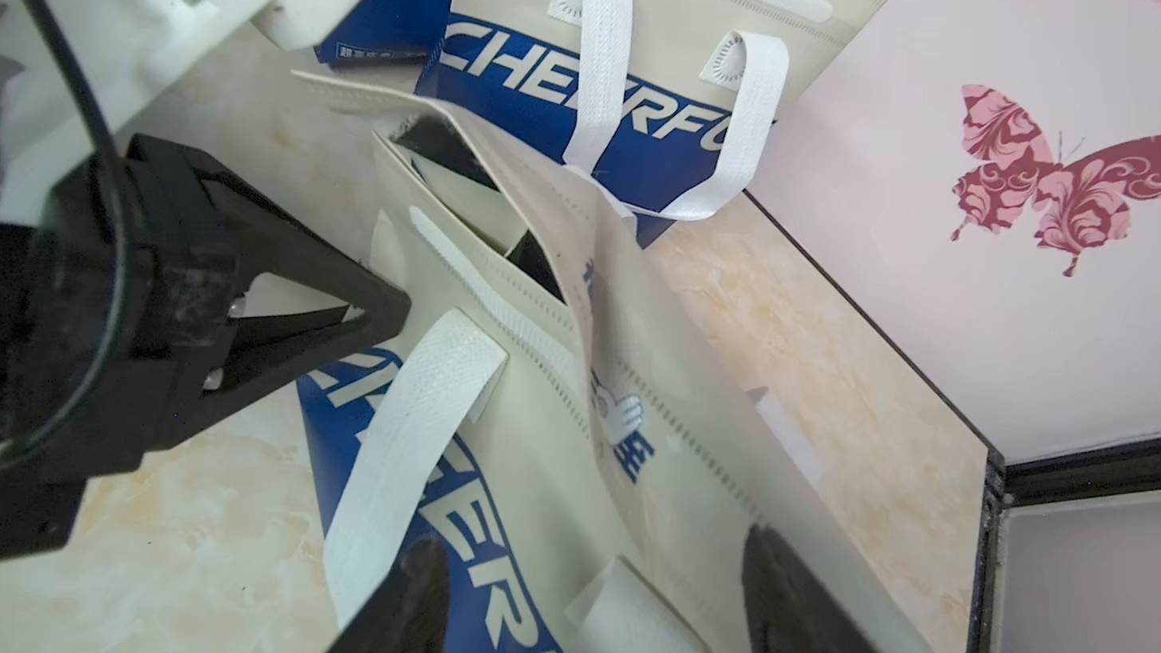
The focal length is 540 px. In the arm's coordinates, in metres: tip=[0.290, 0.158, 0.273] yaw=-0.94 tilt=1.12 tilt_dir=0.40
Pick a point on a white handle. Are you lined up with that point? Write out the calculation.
White handle: at (632, 637)
Where the gripper would land, going straight down: (386, 626)
Error right in the picture ~ 0.023 m
Error up in the picture ~ -0.009 m
Picture right, in the arm's axes = (cos(yaw), sin(yaw)) = (cos(-0.94), sin(-0.94)) = (0.590, -0.808)
Picture up, in the arm's axes = (-sin(yaw), cos(yaw)) = (0.808, 0.590)
Move = error right * picture right + error up * picture up = 0.023 * (0.590, -0.808) + (-0.009) * (0.808, 0.590) = (0.006, -0.024) m
Target = tip + move = (0.290, 0.158) + (0.006, -0.024) = (0.296, 0.134) m
Length of the move = sqrt(0.006**2 + (-0.024)**2) = 0.025 m
Lined up (within 0.02 m)? 0.025 >= 0.02, so no
